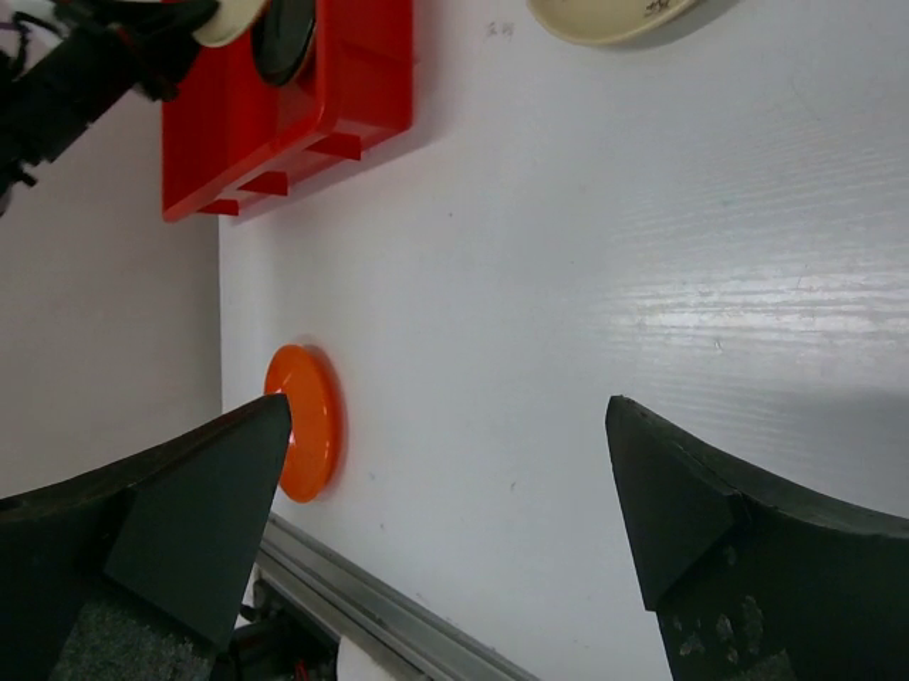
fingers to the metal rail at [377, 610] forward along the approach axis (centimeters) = 4
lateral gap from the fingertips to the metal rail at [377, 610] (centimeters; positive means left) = +7
